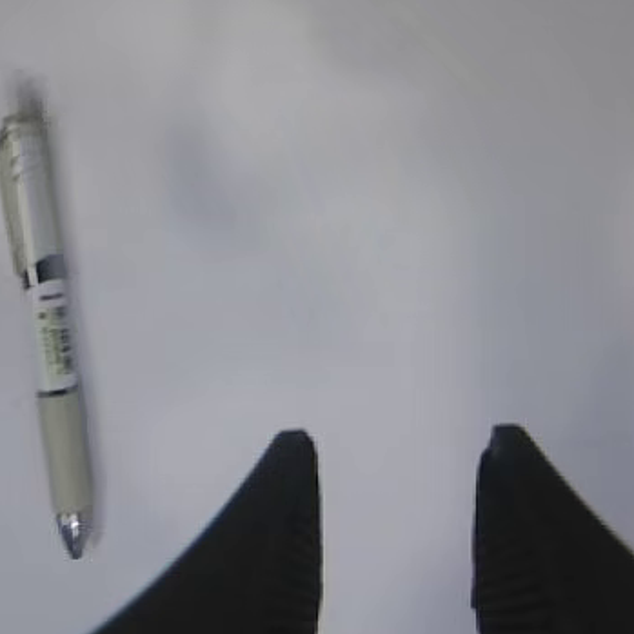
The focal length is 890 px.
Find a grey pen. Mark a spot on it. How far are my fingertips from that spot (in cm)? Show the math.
Where the fingertips would meet: at (392, 452), depth ≈ 12.1 cm
Grey pen: at (24, 146), depth ≈ 26.9 cm
Forward = object depth − fingertip depth = 26.9 − 12.1 = 14.8 cm
Right of the fingertips ≈ -11.2 cm
Down from the fingertips ≈ -6.1 cm
Total distance = √(forward² + right² + down²) = √(14.8² + (-11.2)² + (-6.1)²) = 19.5 cm
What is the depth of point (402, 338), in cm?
26.5
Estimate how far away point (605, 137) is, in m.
0.25
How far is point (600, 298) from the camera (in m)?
0.26
